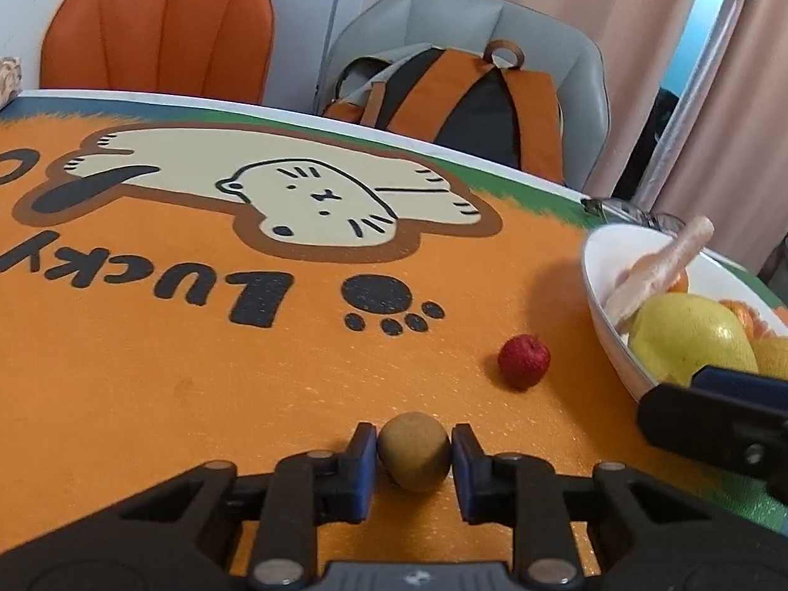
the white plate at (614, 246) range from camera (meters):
0.280
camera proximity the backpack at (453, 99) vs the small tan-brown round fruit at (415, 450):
small tan-brown round fruit
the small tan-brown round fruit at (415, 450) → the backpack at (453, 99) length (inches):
23.2
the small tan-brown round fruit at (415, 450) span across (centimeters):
2.2
